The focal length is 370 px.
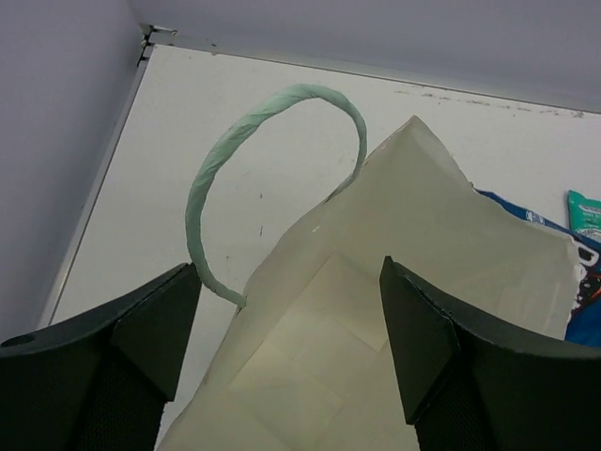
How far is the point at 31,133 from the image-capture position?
393 mm

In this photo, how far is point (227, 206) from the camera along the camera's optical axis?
1.530ft

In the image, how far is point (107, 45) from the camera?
50.3 cm

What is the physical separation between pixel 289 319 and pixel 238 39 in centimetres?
43.1

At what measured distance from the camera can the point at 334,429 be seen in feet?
1.258

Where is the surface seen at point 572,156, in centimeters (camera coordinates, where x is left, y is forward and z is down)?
(-38.3, 52.1, -10.4)

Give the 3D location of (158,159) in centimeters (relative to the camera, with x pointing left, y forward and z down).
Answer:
(19.7, 48.3, -9.2)

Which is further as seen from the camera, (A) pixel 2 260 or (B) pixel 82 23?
(B) pixel 82 23

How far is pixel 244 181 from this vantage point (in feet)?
1.573

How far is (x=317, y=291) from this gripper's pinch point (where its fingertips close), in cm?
28.9

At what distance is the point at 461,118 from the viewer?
0.533 meters

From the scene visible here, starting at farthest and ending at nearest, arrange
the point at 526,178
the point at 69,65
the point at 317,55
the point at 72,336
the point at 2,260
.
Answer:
the point at 317,55, the point at 526,178, the point at 69,65, the point at 2,260, the point at 72,336

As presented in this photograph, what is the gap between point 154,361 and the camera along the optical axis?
10.7 centimetres

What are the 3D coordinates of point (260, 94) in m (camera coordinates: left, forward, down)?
(0.066, 0.528, -0.194)

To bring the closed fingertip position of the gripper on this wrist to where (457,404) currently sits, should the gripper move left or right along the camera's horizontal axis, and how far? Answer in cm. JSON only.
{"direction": "right", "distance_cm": 4.0}

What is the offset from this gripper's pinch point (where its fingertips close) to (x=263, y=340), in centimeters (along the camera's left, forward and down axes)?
(4.0, 26.3, 10.2)

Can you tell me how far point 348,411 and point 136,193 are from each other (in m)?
0.364

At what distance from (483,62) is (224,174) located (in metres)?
0.415

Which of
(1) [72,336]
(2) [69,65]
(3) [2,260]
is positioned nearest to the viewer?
(1) [72,336]

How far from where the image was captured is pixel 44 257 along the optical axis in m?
0.430

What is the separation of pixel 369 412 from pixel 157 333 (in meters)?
0.336

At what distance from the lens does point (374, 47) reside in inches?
21.55

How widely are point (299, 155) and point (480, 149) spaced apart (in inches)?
10.15

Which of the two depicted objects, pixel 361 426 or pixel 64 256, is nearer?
pixel 361 426

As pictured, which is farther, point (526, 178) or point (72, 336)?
point (526, 178)

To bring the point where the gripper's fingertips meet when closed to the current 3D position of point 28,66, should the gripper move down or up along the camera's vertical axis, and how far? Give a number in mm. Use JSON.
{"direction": "up", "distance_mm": 193}

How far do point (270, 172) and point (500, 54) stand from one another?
374 mm
